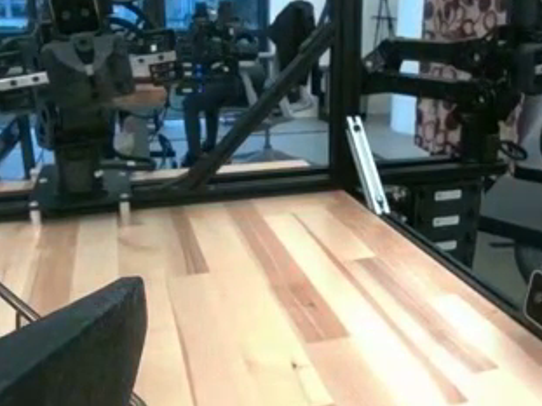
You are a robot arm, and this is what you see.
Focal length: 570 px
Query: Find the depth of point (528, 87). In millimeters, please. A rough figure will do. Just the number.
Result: 737
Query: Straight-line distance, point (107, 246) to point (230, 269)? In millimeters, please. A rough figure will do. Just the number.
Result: 151
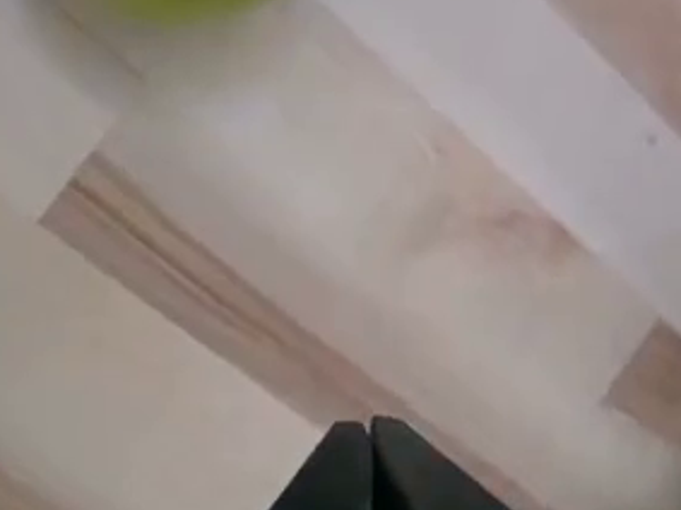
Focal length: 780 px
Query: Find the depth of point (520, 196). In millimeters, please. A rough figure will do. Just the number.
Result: 224
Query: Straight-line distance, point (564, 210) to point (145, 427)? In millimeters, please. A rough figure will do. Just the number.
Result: 130
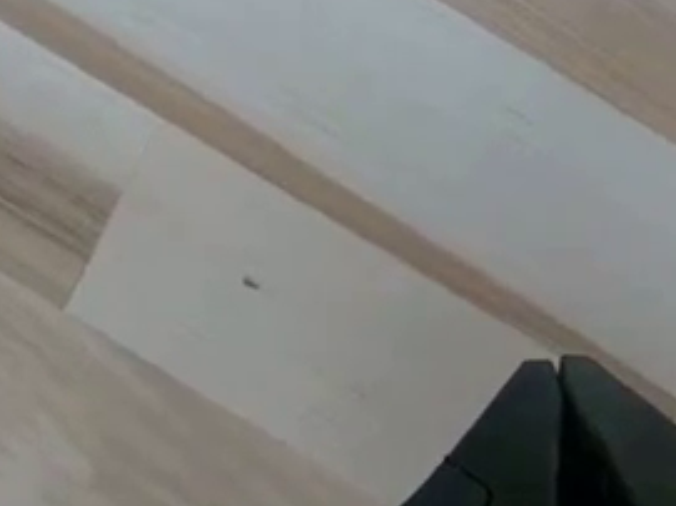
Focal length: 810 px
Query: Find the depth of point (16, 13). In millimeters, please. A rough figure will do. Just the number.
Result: 160
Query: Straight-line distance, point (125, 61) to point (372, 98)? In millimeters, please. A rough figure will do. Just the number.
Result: 46
